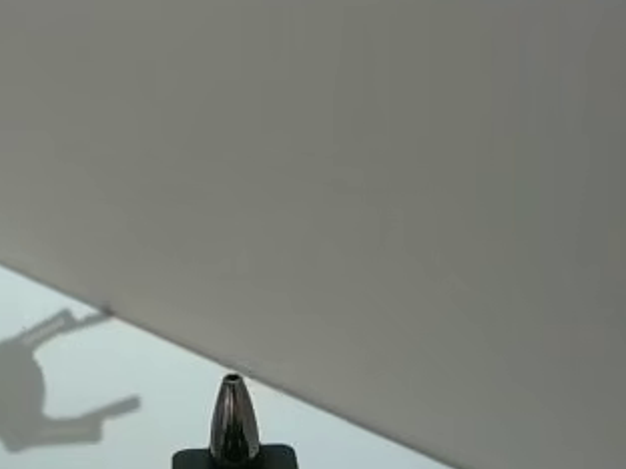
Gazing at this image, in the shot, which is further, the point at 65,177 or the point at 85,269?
the point at 85,269

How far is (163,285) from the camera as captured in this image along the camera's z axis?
0.536 m

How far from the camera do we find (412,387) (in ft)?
1.495

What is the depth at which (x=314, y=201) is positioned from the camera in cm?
41.3

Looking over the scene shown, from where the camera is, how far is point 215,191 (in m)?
0.452

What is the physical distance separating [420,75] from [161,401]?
0.969ft

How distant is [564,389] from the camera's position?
39.4cm

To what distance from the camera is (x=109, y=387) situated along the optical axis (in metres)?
0.531

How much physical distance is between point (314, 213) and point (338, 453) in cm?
16.1

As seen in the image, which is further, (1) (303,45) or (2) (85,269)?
(2) (85,269)

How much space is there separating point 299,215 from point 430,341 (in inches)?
3.75

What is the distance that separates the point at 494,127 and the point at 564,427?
6.60 inches

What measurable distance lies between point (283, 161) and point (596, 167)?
153 millimetres

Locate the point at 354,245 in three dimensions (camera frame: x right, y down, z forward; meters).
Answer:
(0.020, 0.006, 0.416)

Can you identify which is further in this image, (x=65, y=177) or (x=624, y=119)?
(x=65, y=177)

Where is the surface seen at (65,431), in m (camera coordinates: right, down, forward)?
(-0.163, 0.130, 0.503)

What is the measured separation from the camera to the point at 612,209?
324 millimetres

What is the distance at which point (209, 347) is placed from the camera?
548 mm

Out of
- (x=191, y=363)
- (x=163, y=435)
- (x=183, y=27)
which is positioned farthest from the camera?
(x=191, y=363)

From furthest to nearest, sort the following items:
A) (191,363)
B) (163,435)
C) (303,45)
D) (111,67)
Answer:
(191,363), (163,435), (111,67), (303,45)

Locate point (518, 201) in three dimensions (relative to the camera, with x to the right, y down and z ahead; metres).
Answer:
(0.085, -0.014, 0.346)

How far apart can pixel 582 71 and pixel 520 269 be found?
101 mm

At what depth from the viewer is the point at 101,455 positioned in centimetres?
48.9
